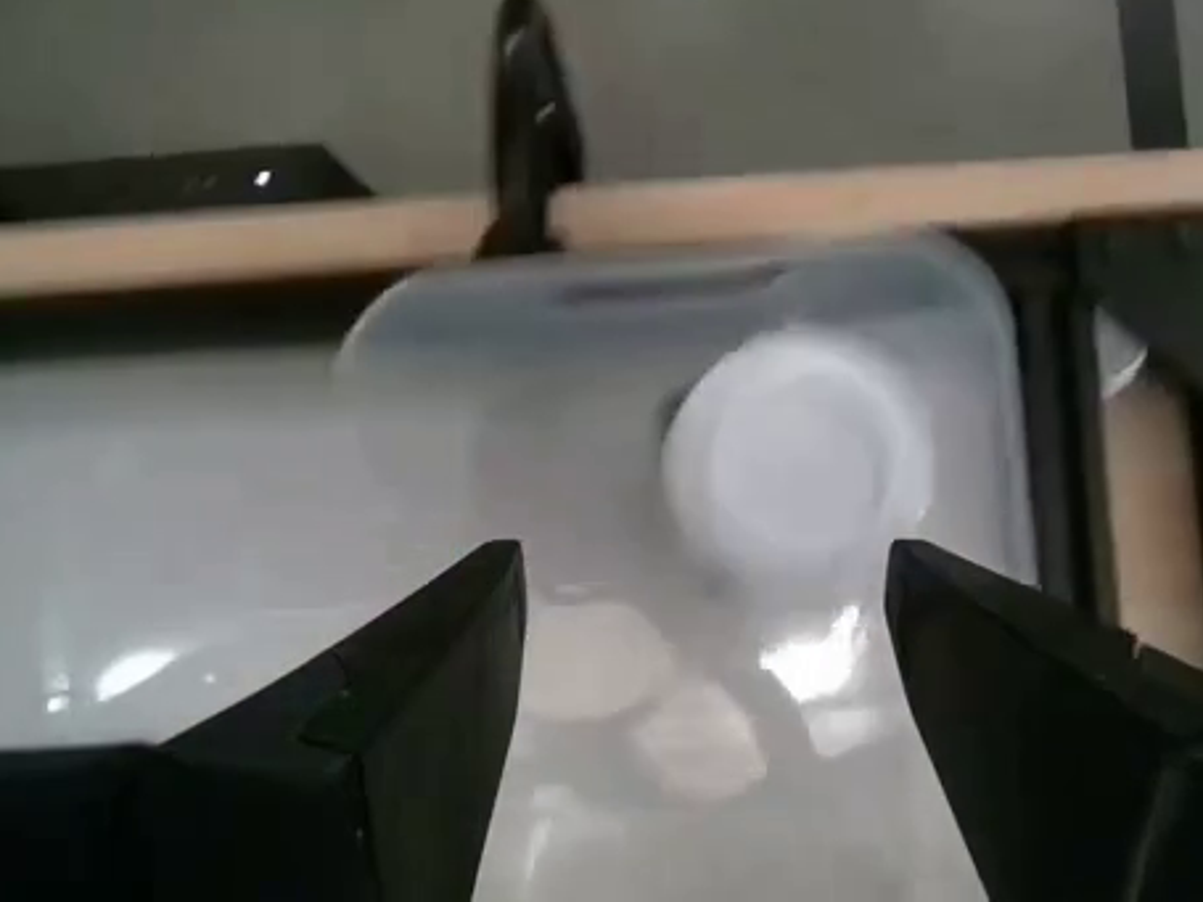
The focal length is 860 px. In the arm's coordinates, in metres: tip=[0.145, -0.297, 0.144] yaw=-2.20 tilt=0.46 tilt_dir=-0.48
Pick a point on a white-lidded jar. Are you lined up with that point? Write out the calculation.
White-lidded jar: at (791, 453)
Where the gripper would land: (705, 539)
Error right in the image ≈ 0.026 m
Error up in the image ≈ 0.025 m
Image right, in the arm's axes = (cos(yaw), sin(yaw)) = (cos(-2.20), sin(-2.20)) = (-0.589, -0.808)
Image up, in the arm's axes = (-sin(yaw), cos(yaw)) = (0.808, -0.589)
Move = error right × image right + error up × image up = 0.026 × (-0.589, -0.808) + 0.025 × (0.808, -0.589) = (0.005, -0.036) m
New position = tip + move = (0.145, -0.297) + (0.005, -0.036) = (0.150, -0.333) m
Distance to move = √(0.005² + (-0.036)²) = 0.036 m
Lined up (within 0.02 m)? 0.036 ≥ 0.02, so no
